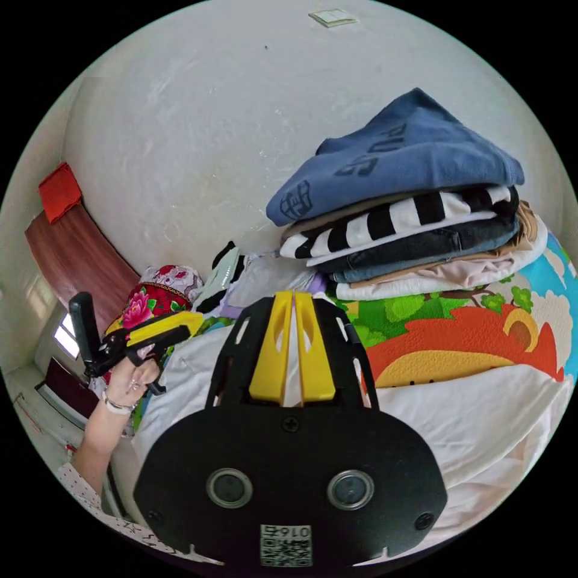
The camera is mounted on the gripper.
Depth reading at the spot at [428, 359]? The z-distance from the camera to the spot at [428, 359] is 7.1 in.
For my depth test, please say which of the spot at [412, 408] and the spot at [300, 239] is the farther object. As for the spot at [412, 408] and the spot at [300, 239], the farther away is the spot at [300, 239].
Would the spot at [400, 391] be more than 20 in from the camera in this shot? no
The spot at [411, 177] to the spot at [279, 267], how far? The vector from the spot at [411, 177] to the spot at [279, 267] has a length of 17.6 in.
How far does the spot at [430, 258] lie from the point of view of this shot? The depth at the spot at [430, 258] is 8.2 in.
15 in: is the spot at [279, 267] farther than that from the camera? yes
